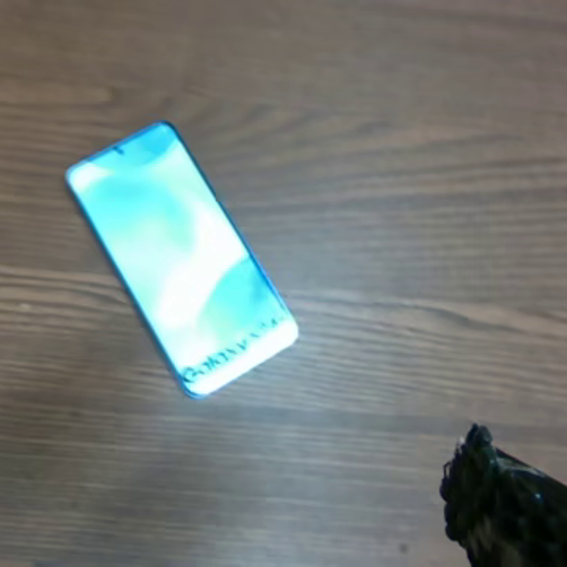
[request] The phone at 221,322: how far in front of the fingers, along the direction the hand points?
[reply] 0.187 m
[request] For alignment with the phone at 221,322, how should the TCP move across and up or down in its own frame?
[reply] 0.003 m right; 0.079 m down
